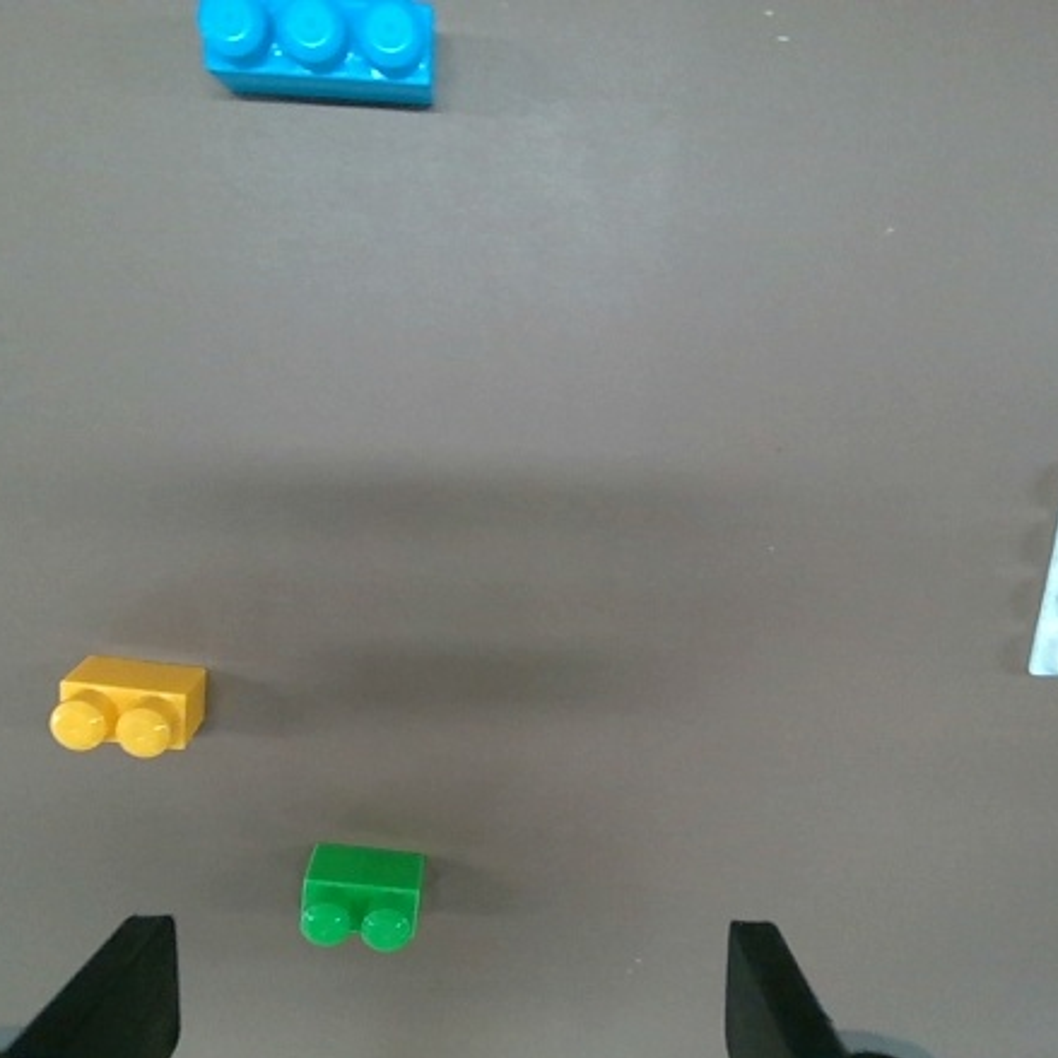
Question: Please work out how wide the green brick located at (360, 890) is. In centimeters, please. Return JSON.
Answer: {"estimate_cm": 6.4}

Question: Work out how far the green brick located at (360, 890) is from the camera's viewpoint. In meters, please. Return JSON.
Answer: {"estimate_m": 0.504}

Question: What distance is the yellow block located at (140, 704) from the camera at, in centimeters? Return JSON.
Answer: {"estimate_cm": 46.6}

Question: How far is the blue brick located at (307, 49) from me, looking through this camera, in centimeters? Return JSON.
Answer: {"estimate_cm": 37.5}

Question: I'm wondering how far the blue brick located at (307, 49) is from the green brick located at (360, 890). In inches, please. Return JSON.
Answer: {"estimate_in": 15.8}

